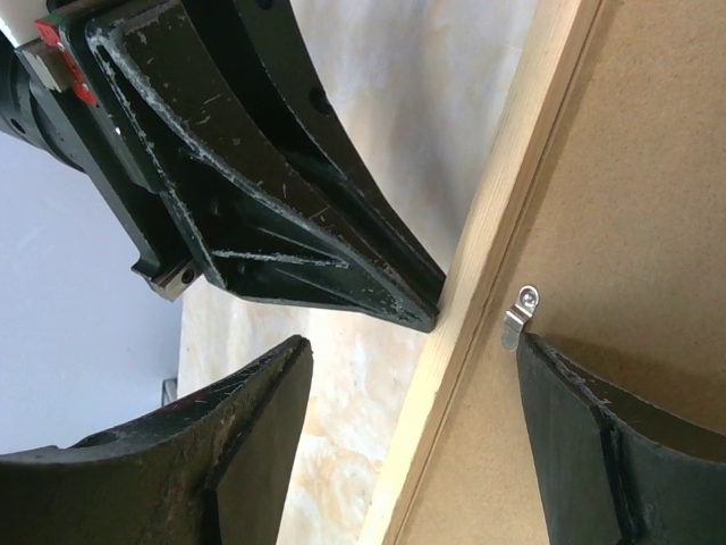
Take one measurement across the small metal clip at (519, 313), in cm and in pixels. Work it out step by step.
True size ≈ 2.2 cm
Edges: (503, 347), (532, 286)
Apparent size = √((532 - 503)² + (347 - 286)²) = 68 px
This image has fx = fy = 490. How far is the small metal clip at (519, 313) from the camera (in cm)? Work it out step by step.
Distance from the camera = focal length × true size / apparent size = 490 × 2.2 / 68 = 15.9 cm
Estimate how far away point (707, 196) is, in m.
0.111
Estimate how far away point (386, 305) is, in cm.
16.3
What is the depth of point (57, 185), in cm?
49.4
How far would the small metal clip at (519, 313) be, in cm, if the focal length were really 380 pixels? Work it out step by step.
Distance from the camera = focal length × true size / apparent size = 380 × 2.2 / 68 = 12.3 cm
